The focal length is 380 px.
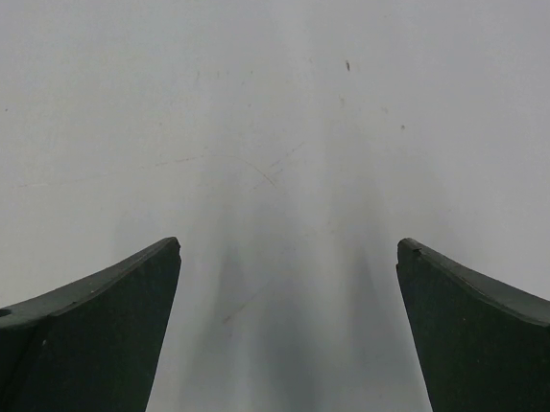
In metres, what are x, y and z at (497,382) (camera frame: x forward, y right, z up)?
(0.076, 0.046, -0.037)

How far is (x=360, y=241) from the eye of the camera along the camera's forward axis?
0.668 ft

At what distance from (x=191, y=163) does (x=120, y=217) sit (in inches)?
2.10

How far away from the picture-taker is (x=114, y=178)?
238 millimetres

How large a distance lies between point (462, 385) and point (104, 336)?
0.294 ft

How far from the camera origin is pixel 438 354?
10.7 centimetres

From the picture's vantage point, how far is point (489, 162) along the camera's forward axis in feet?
0.709

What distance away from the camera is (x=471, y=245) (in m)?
0.196

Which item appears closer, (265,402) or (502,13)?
(265,402)

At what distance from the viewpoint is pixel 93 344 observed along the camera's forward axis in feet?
0.288

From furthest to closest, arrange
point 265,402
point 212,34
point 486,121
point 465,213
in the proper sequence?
point 212,34 → point 486,121 → point 465,213 → point 265,402

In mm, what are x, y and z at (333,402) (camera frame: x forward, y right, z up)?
(172, 27, -91)

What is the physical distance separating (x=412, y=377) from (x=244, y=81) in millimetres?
208

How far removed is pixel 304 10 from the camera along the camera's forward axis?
0.950 feet

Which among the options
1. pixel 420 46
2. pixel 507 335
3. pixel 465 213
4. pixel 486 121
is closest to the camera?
pixel 507 335

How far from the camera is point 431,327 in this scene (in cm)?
11.2

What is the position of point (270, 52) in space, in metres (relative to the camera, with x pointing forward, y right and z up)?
(0.273, -0.003, 0.112)

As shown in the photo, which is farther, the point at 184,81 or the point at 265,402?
the point at 184,81

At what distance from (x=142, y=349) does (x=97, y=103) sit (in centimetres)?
20.9

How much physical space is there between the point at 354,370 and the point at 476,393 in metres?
0.098

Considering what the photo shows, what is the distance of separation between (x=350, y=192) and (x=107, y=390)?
16.0 centimetres

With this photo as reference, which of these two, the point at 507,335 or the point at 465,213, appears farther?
the point at 465,213

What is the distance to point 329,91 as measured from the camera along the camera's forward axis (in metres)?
0.251
